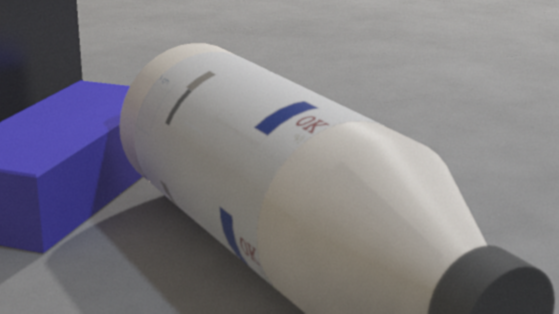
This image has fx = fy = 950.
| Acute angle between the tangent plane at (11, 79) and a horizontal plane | 90° |
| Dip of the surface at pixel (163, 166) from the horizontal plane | 88° |
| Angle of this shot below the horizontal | 21° |
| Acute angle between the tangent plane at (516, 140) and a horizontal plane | 0° |
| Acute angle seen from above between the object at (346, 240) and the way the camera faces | 31° |
